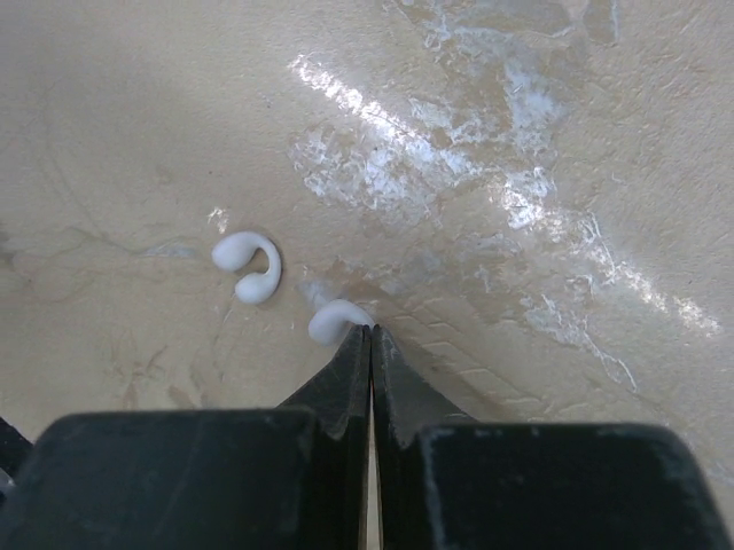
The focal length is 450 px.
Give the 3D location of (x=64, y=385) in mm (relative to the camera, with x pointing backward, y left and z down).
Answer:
(-203, 142, 47)

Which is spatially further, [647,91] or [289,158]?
[289,158]

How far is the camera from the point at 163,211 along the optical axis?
187 mm

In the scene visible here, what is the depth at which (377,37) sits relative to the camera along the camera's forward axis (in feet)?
0.537

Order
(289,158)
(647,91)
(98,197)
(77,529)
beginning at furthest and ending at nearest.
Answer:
(98,197)
(289,158)
(647,91)
(77,529)

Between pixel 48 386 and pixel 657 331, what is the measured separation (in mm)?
253

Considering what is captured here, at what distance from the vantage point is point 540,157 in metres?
0.154

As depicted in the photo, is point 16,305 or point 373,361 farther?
point 16,305

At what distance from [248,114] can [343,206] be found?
54 millimetres

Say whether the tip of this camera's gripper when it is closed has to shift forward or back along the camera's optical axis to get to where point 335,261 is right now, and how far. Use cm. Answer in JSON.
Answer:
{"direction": "forward", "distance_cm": 2.2}

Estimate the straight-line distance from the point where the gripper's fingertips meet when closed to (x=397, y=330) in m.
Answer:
0.021

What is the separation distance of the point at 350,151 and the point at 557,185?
7.5cm

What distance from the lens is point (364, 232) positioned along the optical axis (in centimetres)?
16.9

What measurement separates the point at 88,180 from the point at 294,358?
12.0cm

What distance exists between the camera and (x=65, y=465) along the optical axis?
3.2cm

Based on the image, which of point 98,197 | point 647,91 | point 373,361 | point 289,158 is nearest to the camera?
point 373,361

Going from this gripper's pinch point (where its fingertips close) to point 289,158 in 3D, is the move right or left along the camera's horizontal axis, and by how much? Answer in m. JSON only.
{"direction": "left", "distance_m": 0.032}

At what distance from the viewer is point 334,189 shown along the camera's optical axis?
0.559 feet

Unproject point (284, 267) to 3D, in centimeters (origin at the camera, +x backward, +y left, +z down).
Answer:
(-17.6, 3.6, -0.6)

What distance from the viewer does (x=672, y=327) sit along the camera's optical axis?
148 mm

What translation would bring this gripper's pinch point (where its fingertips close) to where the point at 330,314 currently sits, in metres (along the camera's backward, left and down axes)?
(-0.017, 0.015, -0.006)

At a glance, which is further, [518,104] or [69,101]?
[69,101]

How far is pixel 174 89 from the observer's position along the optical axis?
18.3cm

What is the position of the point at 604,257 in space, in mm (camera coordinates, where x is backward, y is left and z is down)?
(-151, -77, -8)

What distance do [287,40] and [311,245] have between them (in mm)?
79

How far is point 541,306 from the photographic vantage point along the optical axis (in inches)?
6.16

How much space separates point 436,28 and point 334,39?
1.49 inches
